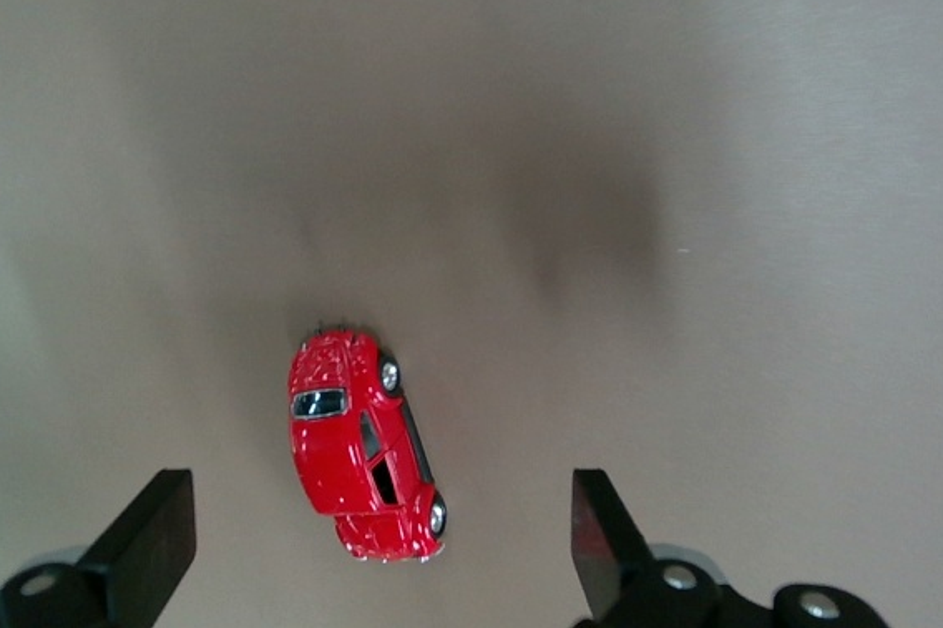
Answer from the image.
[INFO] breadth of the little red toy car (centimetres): 4.2
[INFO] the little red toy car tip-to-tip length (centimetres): 8.5
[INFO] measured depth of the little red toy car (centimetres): 21.4
